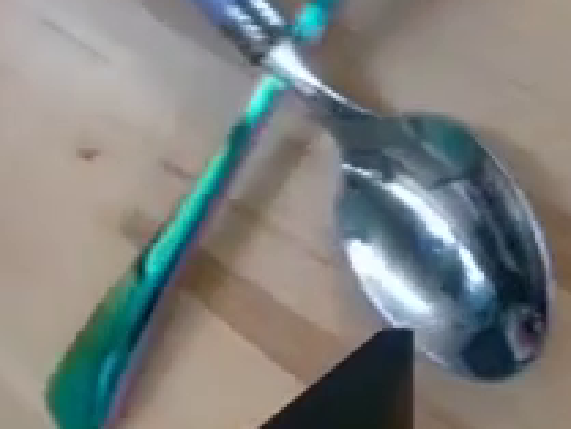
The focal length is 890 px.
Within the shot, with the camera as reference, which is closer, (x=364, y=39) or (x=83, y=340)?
(x=364, y=39)

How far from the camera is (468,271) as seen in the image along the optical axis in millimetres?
146

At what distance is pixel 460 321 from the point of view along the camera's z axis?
14.8 cm

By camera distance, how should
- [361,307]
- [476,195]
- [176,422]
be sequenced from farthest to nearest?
[176,422]
[361,307]
[476,195]

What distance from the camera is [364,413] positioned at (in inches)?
3.10

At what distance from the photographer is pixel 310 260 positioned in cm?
17.6

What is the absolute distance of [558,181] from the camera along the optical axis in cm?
15.1

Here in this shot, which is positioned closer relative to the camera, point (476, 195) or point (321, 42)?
point (476, 195)

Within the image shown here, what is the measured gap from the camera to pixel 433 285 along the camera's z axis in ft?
0.490

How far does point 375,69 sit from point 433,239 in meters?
0.040

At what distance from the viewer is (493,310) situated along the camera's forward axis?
0.145 metres

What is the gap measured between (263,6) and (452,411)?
3.30 inches

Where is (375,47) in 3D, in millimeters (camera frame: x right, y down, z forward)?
(18, -32, 171)

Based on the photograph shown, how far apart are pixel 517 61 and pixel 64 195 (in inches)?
4.21

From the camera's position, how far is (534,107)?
154 millimetres

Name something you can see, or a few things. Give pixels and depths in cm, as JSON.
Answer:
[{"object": "green handle", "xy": [187, 239], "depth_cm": 18.5}]

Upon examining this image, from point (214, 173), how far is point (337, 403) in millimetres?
105

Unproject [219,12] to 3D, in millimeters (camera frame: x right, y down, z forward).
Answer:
(-12, -39, 174)
